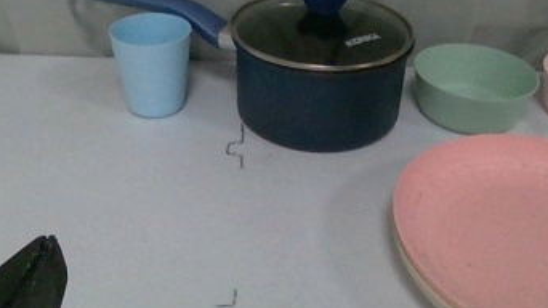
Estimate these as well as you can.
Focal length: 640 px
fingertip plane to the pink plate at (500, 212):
30.8 centimetres
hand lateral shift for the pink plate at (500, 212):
right by 18.3 centimetres
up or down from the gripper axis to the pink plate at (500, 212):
down
